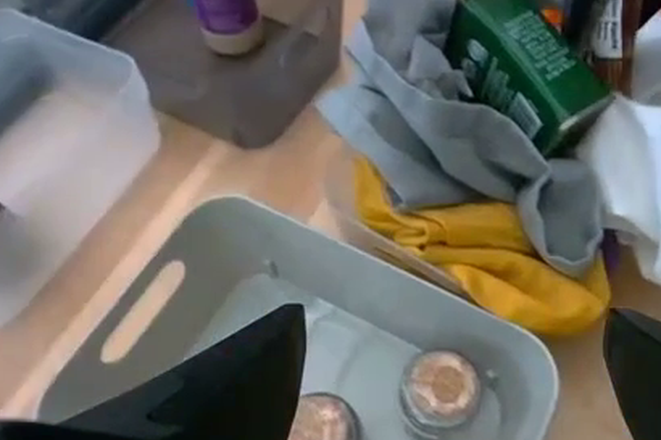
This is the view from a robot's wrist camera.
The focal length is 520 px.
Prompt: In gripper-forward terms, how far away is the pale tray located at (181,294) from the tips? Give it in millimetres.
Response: 154 millimetres

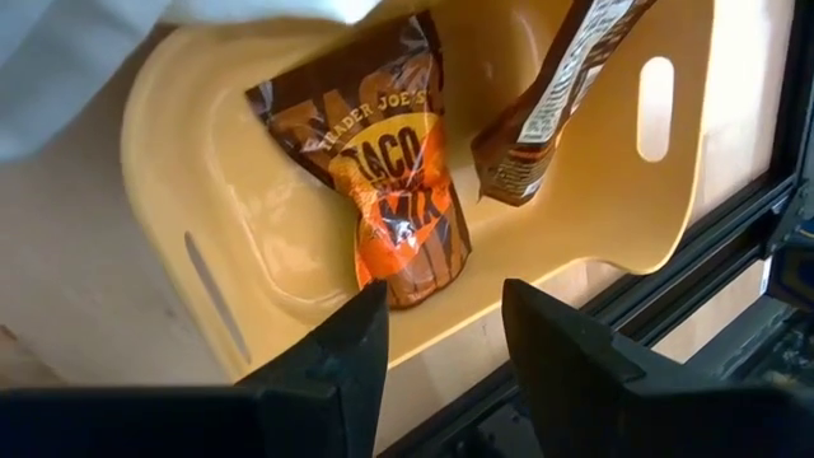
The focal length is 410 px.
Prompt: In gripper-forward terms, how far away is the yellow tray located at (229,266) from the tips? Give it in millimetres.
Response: 60 millimetres

